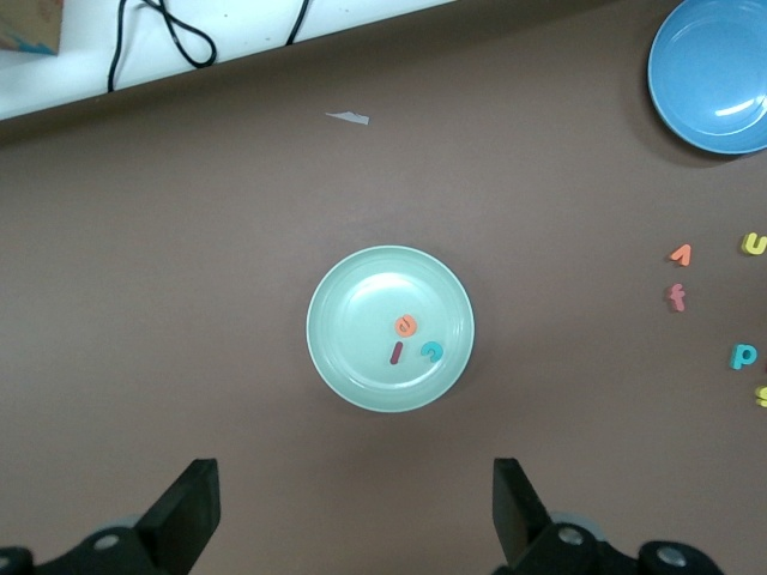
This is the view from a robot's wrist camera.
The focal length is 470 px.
| the green plate @ x=390, y=318 camera distance | 56.4 centimetres |
| the green plate @ x=390, y=318 side relative to gripper (left/right) | Right |
